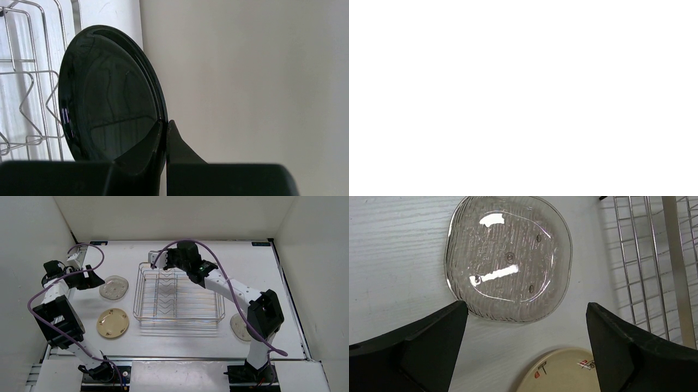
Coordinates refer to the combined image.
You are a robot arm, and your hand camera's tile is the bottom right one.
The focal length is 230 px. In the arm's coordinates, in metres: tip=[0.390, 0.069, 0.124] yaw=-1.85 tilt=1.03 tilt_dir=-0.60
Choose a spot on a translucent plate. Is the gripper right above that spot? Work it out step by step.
Translucent plate: pixel (508, 252)
Spot straight below the gripper: (481, 302)
Offset right in the image ≈ 0.032 m
Offset up in the image ≈ 0.056 m
Image right, in the arm's axes = (cos(yaw), sin(yaw)) = (cos(-1.85), sin(-1.85)) = (-0.276, -0.961)
Image up, in the arm's axes = (-sin(yaw), cos(yaw)) = (0.961, -0.276)
Move = offset right × image right + offset up × image up = 0.032 × (-0.276, -0.961) + 0.056 × (0.961, -0.276) = (0.045, -0.046) m
Goal = tip + move = (0.390, 0.069) + (0.045, -0.046) = (0.435, 0.023) m
Length of the move = √(0.045² + (-0.046)²) = 0.064 m
Lined up (within 0.02 m)? 0.064 ≥ 0.02, so no
